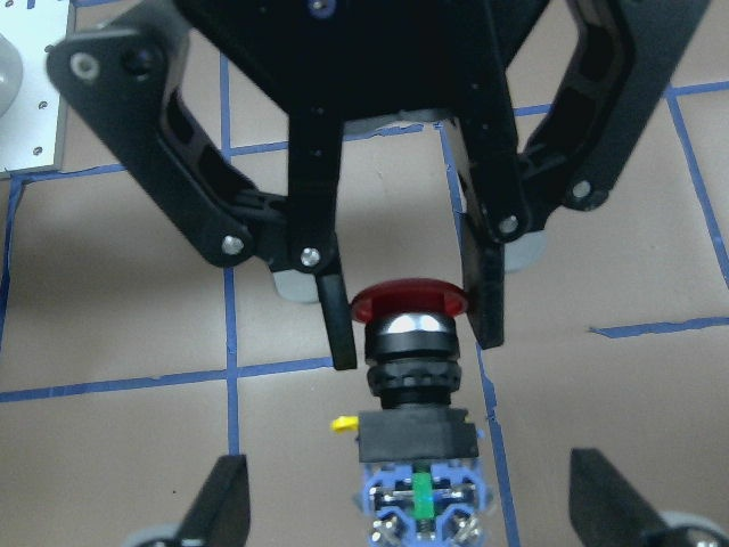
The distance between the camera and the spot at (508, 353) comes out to 491 millimetres.
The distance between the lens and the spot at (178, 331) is 525 millimetres.
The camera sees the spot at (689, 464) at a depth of 450 millimetres.
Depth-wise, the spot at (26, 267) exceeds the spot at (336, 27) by 458 millimetres.
